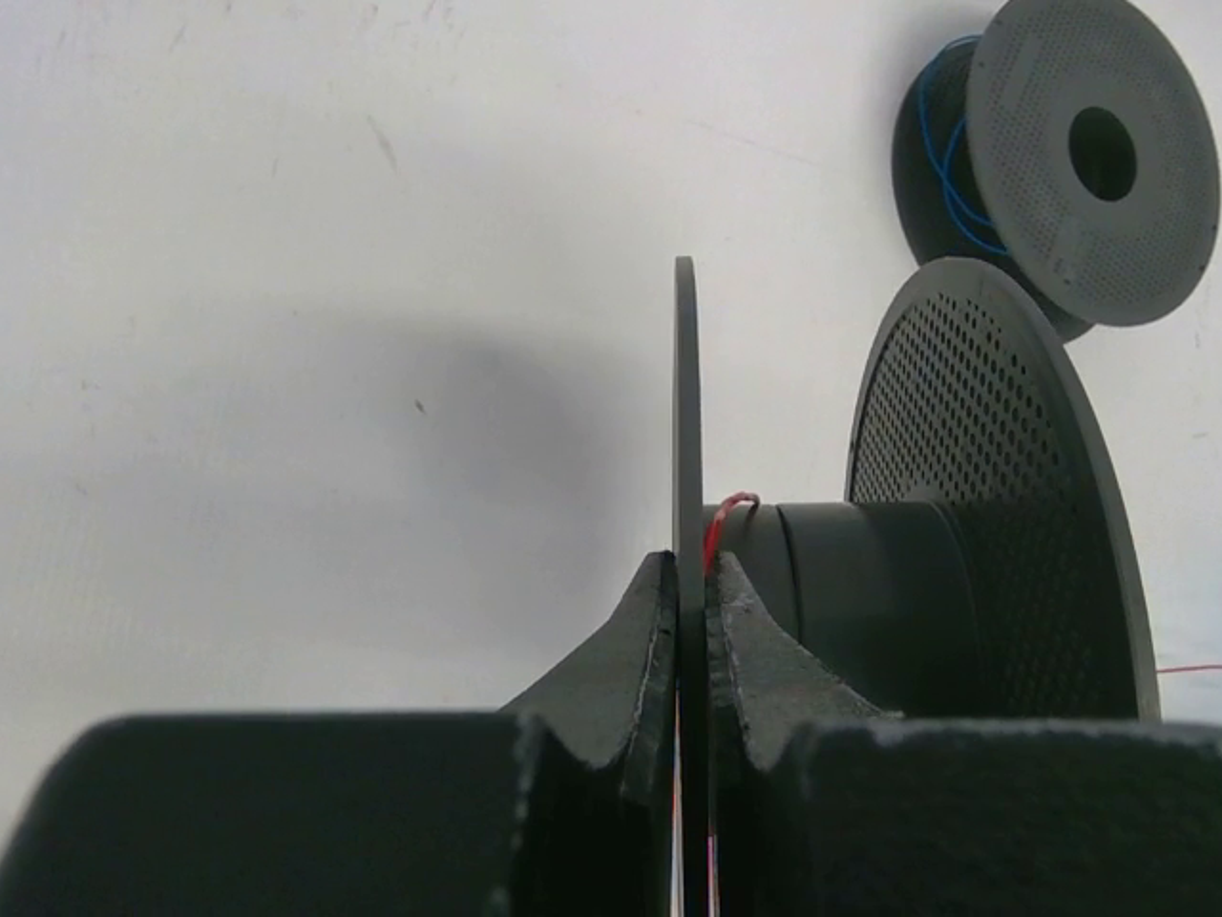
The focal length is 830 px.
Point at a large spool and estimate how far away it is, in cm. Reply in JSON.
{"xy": [1054, 176], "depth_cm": 44.8}
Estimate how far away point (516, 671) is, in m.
0.380
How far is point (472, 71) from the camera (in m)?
0.390
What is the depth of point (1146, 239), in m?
0.474
